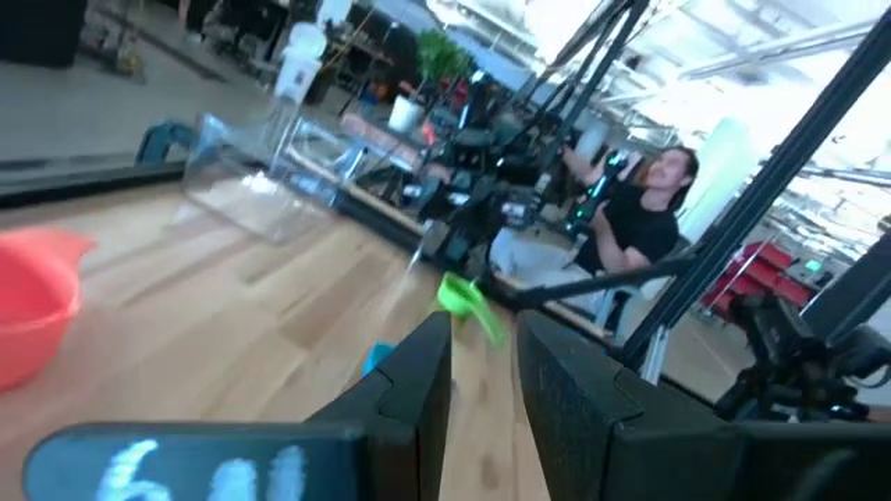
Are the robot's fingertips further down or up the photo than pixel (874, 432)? In the photo, the robot's fingertips appear further up.
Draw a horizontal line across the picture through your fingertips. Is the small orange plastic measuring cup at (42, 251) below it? No.
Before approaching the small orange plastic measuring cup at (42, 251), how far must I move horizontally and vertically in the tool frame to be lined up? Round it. The in-plane displacement from the gripper axis to the small orange plastic measuring cup at (42, 251) amounts to 0.27 metres left and 0.04 metres down.
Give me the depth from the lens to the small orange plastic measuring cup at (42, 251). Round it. I'd say 0.29 metres.
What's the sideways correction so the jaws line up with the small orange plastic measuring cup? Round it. 0.27 metres left to line up with the small orange plastic measuring cup.
